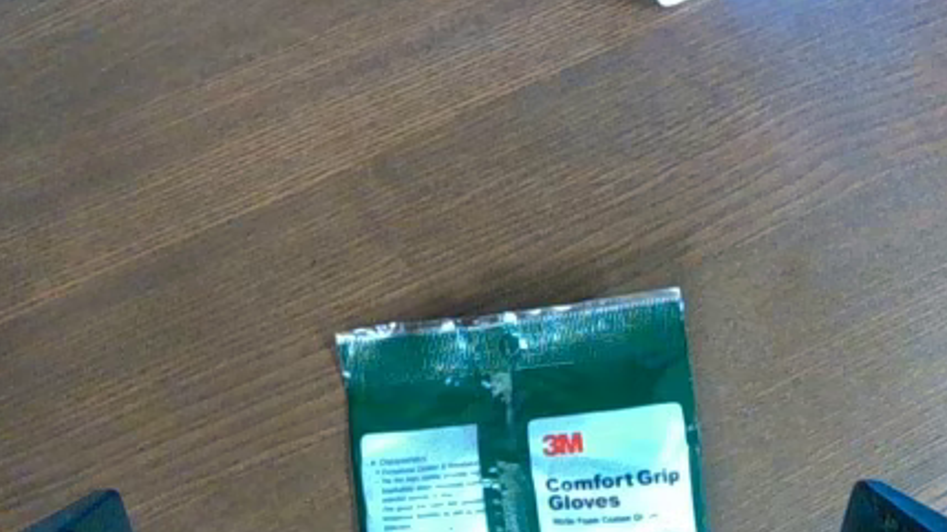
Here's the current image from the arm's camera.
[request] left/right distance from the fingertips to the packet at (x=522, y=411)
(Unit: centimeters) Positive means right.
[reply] +1.2
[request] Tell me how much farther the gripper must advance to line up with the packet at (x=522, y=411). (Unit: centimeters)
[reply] 16.0
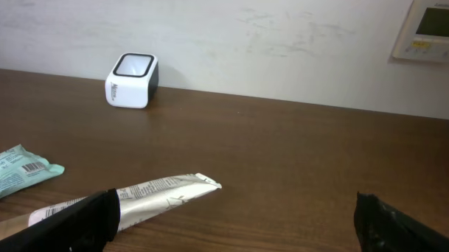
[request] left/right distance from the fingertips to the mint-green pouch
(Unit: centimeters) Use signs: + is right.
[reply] -26.2
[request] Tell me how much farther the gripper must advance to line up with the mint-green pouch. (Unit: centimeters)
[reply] 17.2
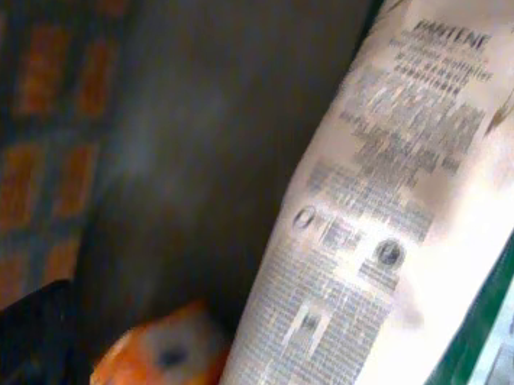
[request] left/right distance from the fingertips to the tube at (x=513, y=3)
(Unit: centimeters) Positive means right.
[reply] +5.7
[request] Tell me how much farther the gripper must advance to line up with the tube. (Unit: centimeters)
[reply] 6.1
